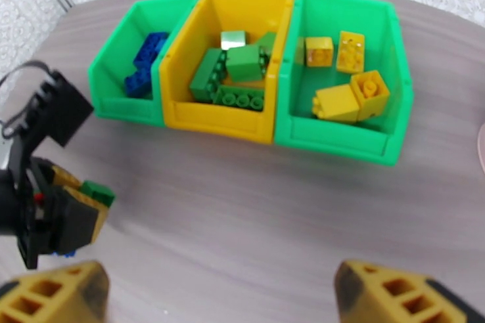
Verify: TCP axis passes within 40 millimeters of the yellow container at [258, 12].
No
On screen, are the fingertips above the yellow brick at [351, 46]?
No.
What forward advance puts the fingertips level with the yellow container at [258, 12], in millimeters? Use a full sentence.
The remaining forward travel before the fingers are even with the yellow container at [258, 12] is 302 millimeters.
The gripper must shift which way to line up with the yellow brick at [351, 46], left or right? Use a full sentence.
Compared with the jaws, the yellow brick at [351, 46] is off to the right.
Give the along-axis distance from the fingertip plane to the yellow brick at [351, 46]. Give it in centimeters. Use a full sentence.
Looking down the gripper's axis, the fingertips are behind the yellow brick at [351, 46] by 24.8 centimeters.
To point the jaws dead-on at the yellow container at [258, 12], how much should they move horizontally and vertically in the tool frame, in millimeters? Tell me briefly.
You'd move 42 millimeters right and 88 millimeters up.
